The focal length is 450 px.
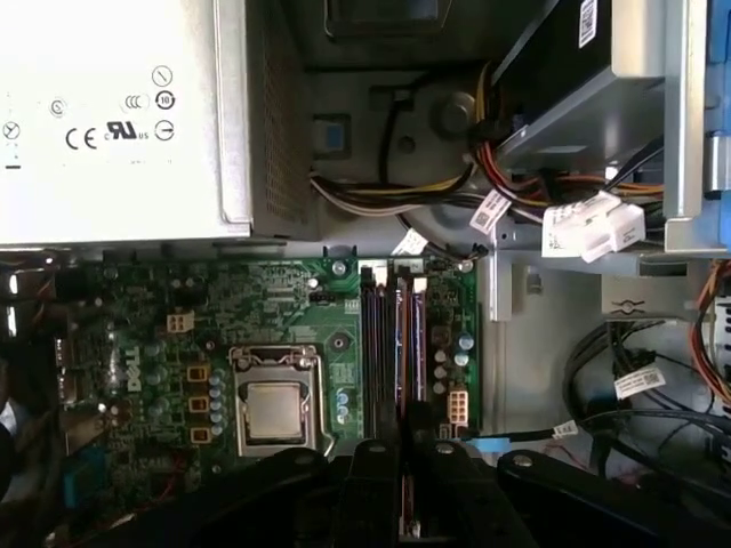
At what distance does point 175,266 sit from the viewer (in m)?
0.262

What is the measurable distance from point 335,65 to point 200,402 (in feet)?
0.688

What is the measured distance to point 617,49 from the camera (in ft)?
0.369

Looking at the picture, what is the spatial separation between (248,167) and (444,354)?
171 millimetres

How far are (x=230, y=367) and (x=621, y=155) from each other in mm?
237

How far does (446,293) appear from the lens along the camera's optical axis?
263mm

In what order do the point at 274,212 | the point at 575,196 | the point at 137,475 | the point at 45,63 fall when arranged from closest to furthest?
the point at 45,63 → the point at 274,212 → the point at 575,196 → the point at 137,475

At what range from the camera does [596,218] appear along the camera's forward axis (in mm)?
142

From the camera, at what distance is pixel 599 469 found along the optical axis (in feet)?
0.783

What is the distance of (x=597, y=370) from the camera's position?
0.282 meters

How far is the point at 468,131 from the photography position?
203 mm

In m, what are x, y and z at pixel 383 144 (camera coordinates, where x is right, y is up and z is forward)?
(0.010, 0.079, 0.264)

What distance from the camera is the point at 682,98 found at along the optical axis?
0.354 feet

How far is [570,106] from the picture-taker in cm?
13.8

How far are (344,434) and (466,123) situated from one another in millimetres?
198

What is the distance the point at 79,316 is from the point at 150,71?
19.5 centimetres

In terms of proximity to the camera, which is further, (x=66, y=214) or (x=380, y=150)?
(x=380, y=150)

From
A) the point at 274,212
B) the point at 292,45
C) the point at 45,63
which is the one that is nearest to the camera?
the point at 45,63

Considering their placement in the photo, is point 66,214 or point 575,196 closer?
point 66,214

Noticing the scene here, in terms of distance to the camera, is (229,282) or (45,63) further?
(229,282)

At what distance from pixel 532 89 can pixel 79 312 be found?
0.844 feet

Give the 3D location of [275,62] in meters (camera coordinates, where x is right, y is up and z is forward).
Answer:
(-0.031, 0.075, 0.155)

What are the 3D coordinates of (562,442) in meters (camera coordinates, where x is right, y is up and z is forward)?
(0.117, -0.098, 0.268)
